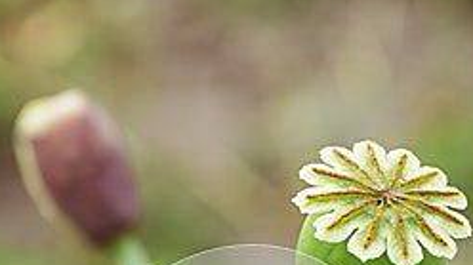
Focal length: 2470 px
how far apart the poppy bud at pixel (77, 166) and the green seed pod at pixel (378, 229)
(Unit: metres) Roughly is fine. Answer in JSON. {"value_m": 0.12}
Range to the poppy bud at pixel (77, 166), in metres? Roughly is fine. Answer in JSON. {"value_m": 0.37}
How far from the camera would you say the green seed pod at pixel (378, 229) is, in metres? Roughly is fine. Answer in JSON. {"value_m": 0.26}
